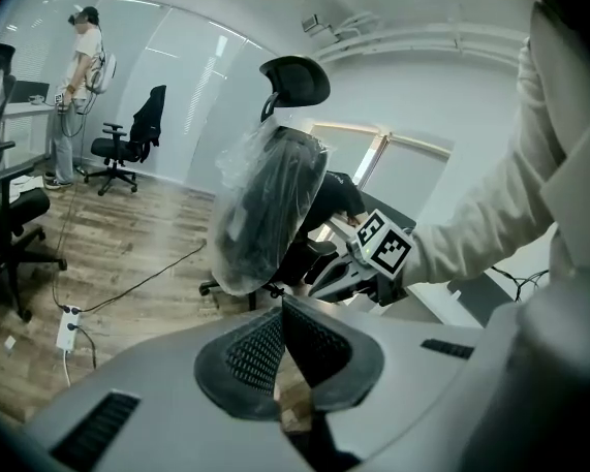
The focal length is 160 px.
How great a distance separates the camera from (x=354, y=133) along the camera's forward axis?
5.643ft

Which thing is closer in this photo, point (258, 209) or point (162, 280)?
point (258, 209)

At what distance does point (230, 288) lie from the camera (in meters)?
0.73

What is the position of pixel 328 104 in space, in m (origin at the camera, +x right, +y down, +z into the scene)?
(0.540, -1.973, 1.897)

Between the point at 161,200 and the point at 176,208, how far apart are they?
0.22m

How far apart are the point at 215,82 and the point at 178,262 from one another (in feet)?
7.36

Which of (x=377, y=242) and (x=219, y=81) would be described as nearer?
(x=377, y=242)

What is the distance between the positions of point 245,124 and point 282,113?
2.070ft

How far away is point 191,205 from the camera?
5.557 ft

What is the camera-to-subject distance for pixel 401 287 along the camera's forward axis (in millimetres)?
268

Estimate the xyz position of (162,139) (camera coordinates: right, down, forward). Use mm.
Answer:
(-1749, -1253, 1435)

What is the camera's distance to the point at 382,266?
8.68 inches

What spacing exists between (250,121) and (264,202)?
2.10m

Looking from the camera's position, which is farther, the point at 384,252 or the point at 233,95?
the point at 233,95

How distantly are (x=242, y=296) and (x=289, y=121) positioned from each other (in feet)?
8.41

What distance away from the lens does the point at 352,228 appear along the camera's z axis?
0.97 meters

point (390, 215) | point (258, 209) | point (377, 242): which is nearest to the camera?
point (377, 242)

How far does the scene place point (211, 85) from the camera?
1325 mm

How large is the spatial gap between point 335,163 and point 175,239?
2.02 metres

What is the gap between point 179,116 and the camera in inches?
54.05

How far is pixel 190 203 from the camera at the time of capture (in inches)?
67.03

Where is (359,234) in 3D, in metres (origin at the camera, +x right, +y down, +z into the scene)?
(0.116, -0.001, 0.276)

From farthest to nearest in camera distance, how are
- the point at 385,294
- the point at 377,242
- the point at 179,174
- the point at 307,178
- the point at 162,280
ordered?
1. the point at 179,174
2. the point at 162,280
3. the point at 307,178
4. the point at 385,294
5. the point at 377,242
